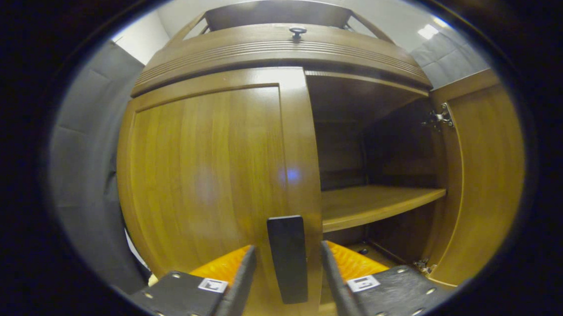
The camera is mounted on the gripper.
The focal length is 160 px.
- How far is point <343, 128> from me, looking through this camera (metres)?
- Approximately 0.539 m.
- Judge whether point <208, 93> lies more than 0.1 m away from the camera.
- yes
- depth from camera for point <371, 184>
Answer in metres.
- Roughly 0.471 m from the viewpoint.
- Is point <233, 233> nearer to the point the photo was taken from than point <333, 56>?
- yes
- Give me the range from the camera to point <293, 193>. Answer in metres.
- Approximately 0.159 m.
